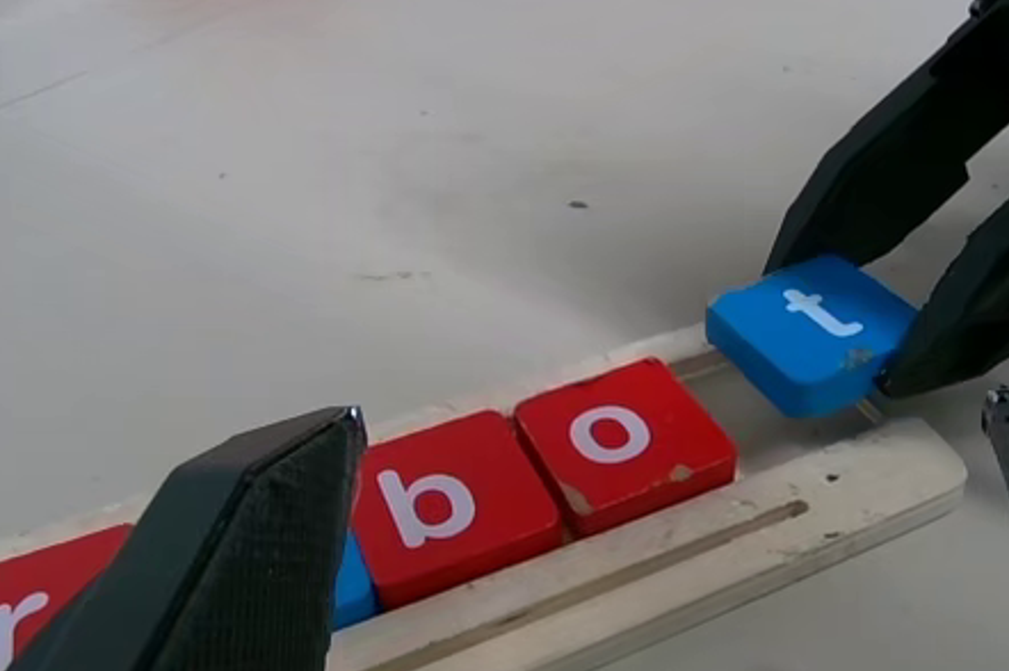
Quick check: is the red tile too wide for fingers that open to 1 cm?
Yes
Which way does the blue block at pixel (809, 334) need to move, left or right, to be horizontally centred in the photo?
Left
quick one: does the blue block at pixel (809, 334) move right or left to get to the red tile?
Left
